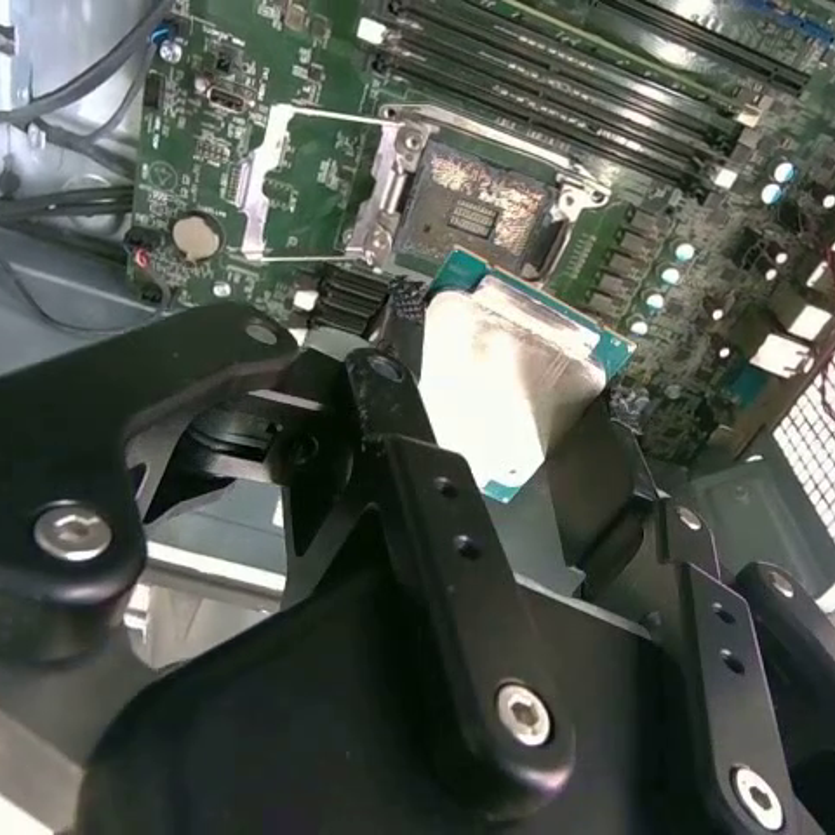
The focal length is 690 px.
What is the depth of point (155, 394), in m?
0.081
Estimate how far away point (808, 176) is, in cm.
28.9
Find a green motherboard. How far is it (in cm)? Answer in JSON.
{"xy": [656, 160], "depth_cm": 28.6}
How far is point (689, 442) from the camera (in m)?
0.372
